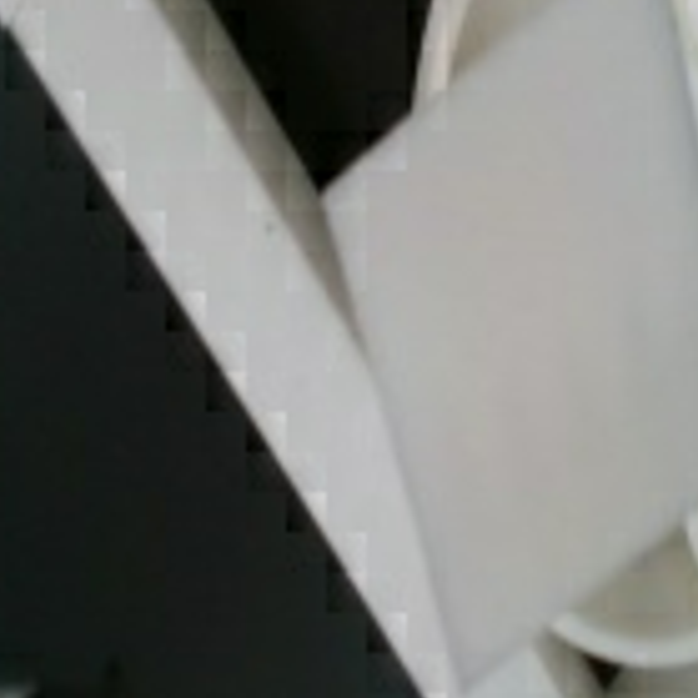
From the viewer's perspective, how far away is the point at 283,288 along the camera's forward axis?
150mm

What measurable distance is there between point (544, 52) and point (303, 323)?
8.2 centimetres

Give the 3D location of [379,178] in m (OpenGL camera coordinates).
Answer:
(0.003, 0.009, -0.078)

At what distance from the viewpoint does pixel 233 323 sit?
15.2cm

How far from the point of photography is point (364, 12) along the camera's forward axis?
169 mm

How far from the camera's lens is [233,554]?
0.194m

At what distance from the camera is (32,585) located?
0.653ft

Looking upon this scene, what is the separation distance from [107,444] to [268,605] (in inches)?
1.70

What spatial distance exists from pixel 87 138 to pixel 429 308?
8.9cm

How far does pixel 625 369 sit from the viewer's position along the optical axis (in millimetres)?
80

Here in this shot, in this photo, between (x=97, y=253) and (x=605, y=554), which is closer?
(x=605, y=554)

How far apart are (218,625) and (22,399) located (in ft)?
0.177

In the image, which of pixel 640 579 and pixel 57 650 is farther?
pixel 57 650

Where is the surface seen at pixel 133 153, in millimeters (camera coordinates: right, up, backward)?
(-39, 20, -147)

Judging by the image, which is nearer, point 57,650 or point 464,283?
point 464,283

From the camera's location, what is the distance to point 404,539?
0.158 metres

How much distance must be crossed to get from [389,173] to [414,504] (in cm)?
2.0

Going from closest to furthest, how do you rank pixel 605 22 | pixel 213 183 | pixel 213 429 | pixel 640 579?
pixel 605 22
pixel 213 183
pixel 640 579
pixel 213 429

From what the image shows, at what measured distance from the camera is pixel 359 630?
0.196 meters

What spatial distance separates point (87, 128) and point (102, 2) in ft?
0.043

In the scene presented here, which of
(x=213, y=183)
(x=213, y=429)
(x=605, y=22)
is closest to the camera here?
(x=605, y=22)

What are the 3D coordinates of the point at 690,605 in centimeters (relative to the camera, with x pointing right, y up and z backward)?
(7.1, -3.0, -16.0)

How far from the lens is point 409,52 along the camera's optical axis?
0.170 m
